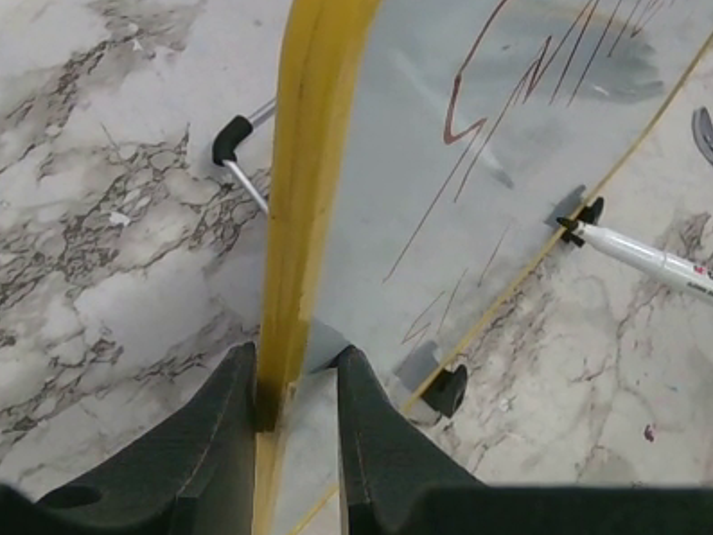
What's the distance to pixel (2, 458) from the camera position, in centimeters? Pixel (2, 458) sits about 26.1 cm away.
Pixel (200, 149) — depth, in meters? It's roughly 0.330 m from the lens.
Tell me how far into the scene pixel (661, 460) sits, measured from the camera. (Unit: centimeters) Close to 41.5 cm.
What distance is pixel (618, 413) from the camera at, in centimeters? Its depth is about 40.8 cm.
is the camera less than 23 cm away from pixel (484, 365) Nope
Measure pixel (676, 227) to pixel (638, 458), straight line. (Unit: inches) It comes to 6.3 in.
